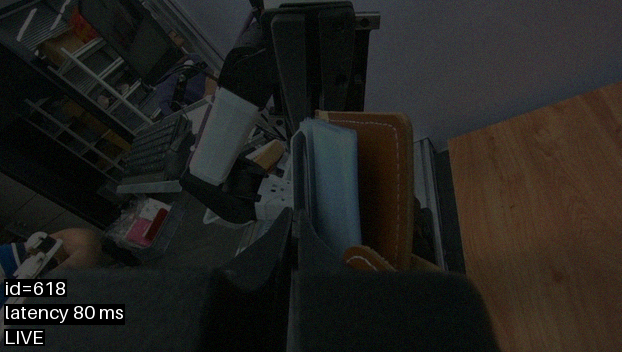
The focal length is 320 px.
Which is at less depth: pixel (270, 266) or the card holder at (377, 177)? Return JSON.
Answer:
{"answer": "pixel (270, 266)"}
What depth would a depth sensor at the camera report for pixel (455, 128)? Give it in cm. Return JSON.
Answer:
{"answer_cm": 71.4}
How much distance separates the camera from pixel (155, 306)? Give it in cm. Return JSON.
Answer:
{"answer_cm": 3.1}
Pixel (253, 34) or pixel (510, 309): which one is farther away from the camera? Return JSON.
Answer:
{"answer": "pixel (510, 309)"}
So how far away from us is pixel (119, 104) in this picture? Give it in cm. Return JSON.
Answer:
{"answer_cm": 389.8}
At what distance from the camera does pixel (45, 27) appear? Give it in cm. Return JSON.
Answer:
{"answer_cm": 369.1}
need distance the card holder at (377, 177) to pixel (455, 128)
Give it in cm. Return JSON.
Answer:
{"answer_cm": 67.2}
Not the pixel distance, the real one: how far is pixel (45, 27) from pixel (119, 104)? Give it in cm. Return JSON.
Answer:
{"answer_cm": 117.0}
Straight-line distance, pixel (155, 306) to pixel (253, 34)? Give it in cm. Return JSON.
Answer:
{"answer_cm": 33.0}
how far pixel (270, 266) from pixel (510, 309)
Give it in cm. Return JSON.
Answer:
{"answer_cm": 47.9}
